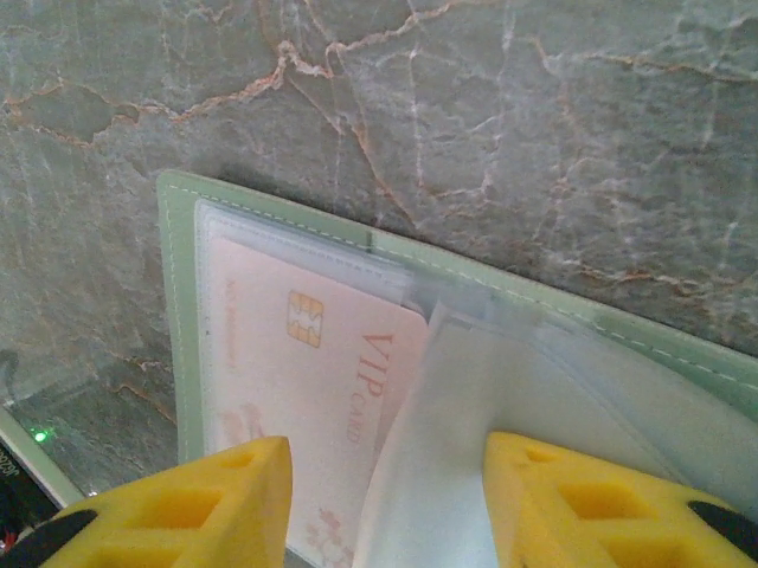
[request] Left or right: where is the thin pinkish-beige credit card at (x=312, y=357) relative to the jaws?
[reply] left
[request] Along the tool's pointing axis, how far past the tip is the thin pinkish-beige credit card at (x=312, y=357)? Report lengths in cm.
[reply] 1.7
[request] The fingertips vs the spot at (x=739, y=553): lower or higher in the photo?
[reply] higher
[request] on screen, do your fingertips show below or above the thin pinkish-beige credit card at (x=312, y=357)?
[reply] below
